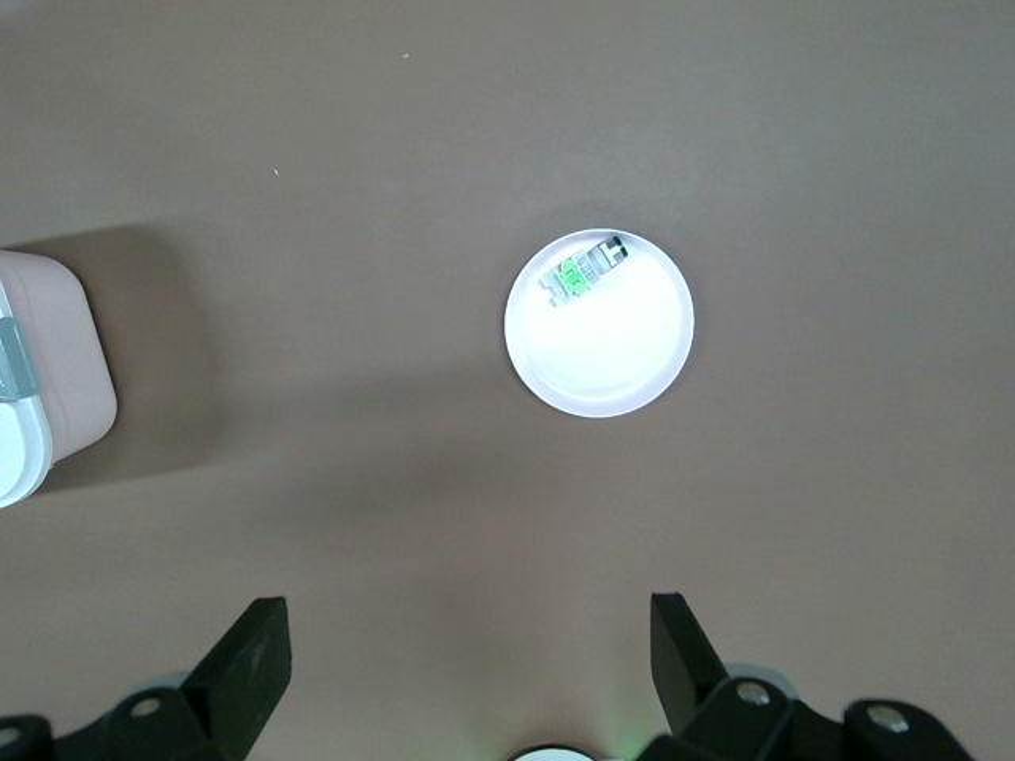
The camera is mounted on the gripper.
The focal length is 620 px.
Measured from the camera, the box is twenty-one inches away.
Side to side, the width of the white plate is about seven inches.
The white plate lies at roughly twenty-four inches from the camera.
